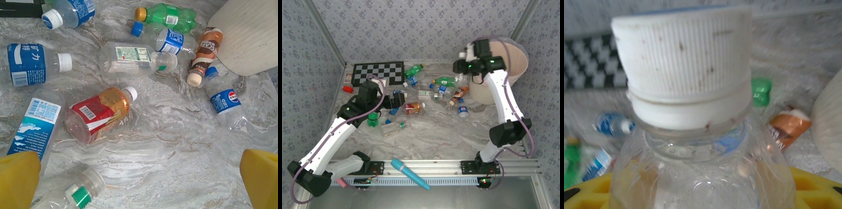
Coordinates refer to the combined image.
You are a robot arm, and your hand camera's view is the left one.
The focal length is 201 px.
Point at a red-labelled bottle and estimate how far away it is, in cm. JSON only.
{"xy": [98, 113], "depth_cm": 29.7}
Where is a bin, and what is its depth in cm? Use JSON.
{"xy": [261, 20], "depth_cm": 43.8}
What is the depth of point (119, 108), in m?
0.325
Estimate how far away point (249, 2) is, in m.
0.460
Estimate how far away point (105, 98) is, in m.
0.320
